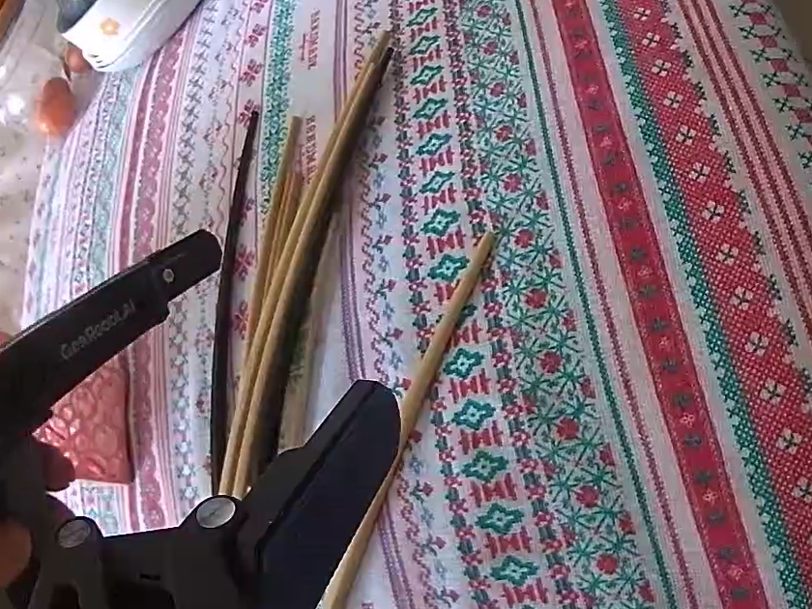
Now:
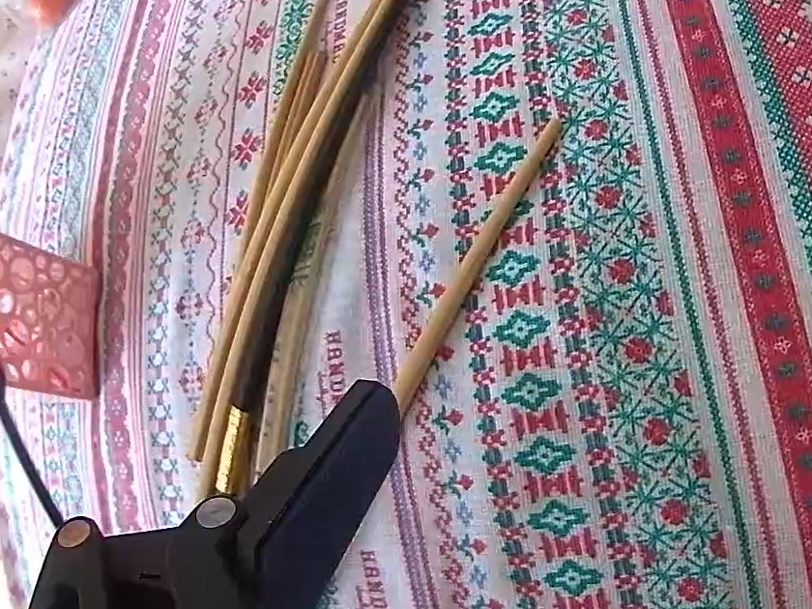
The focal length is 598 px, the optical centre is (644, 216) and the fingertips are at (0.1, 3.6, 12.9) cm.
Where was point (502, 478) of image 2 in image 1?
[467, 538]
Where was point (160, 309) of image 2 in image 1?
[183, 404]
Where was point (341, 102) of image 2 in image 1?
[316, 222]
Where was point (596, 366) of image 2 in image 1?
[534, 444]
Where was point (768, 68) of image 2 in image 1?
[668, 167]
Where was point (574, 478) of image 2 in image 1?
[525, 537]
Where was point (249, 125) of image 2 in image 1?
[243, 241]
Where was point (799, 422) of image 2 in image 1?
[706, 485]
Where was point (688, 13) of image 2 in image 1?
[598, 120]
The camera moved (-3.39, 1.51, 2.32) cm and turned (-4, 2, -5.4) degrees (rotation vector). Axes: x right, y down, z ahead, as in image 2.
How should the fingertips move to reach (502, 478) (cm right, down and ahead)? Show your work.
Same point in image 1: (467, 538)
Lens distortion: too large to triangulate
Estimated depth ≈ 15.0 cm
Right of the camera ≈ -3.9 cm
Down from the camera ≈ 7.2 cm
Offset = (right, down, depth) - fingertips = (-3.9, 7.2, 15.0) - (0.1, 3.6, 12.9) = (-4.0, 3.6, 2.1) cm
Would the fingertips close on that exact spot? no
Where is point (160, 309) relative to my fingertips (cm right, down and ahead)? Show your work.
Same point in image 1: (183, 404)
Lens distortion: too large to triangulate
Estimated depth ≈ 19.0 cm
Right of the camera ≈ -20.6 cm
Down from the camera ≈ 4.0 cm
Offset = (right, down, depth) - fingertips = (-20.6, 4.0, 19.0) - (0.1, 3.6, 12.9) = (-20.7, 0.4, 6.1) cm
Would the fingertips close on that exact spot? no
